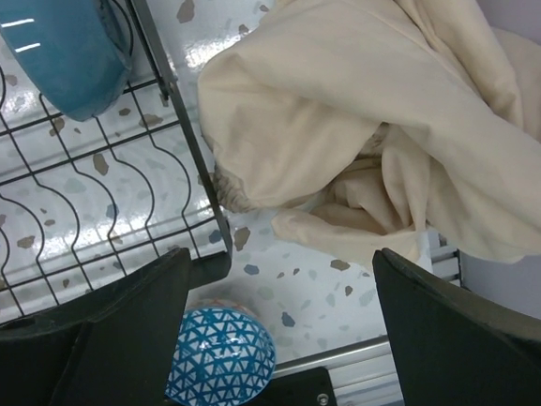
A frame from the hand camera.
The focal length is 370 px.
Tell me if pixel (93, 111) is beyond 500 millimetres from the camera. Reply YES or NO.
NO
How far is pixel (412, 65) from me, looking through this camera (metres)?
Approximately 0.221 metres.
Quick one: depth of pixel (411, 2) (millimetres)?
Its depth is about 259 millimetres.
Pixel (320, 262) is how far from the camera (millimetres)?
I'd estimate 384 millimetres.
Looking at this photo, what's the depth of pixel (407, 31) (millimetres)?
Around 237 millimetres.
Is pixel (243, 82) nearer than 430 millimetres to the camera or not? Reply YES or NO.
YES
